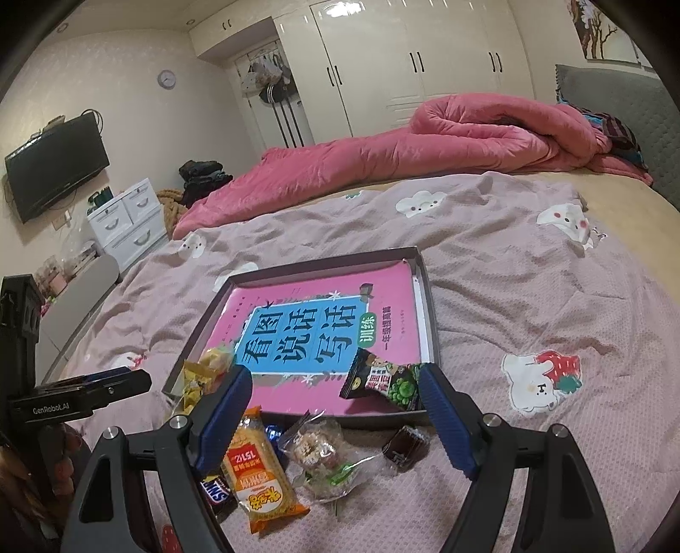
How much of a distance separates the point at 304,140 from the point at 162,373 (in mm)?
3317

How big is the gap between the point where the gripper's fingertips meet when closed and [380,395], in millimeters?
96

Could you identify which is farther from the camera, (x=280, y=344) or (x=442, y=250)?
(x=442, y=250)

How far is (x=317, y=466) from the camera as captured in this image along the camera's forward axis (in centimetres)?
14.5

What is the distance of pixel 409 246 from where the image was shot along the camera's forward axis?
333 mm

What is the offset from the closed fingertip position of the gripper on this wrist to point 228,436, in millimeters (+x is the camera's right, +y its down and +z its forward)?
(-41, 15, -48)

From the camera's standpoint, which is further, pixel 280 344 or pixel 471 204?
pixel 471 204

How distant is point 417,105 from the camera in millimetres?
1886

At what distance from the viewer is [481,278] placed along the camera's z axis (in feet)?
0.883

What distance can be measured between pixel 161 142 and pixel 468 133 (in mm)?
2349

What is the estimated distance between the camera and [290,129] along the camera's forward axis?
2.788m

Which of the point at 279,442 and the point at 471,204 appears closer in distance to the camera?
the point at 279,442

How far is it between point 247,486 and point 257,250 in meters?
0.409

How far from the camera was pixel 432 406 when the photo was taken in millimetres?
95

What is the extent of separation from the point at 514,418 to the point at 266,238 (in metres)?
0.520

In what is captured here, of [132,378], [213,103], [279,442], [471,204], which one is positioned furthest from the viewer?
[213,103]

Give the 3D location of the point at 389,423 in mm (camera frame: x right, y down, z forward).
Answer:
(42, 99, 186)

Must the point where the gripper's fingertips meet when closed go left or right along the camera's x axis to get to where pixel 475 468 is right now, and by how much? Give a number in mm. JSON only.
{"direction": "right", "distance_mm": 39}

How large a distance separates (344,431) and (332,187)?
660 millimetres

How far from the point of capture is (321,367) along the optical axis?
0.861 feet

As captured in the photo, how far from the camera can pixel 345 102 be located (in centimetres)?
199.9

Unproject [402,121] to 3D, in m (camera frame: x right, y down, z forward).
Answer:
(0.629, -1.685, 2.036)

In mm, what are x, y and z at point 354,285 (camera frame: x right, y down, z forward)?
(23, -17, 351)

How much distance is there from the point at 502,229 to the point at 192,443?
43.1cm

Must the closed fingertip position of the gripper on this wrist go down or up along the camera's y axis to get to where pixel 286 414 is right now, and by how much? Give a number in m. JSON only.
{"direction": "down", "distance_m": 0.061}

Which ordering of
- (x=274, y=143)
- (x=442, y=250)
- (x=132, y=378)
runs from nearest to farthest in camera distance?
(x=132, y=378) < (x=442, y=250) < (x=274, y=143)

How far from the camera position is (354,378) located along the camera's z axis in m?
0.215
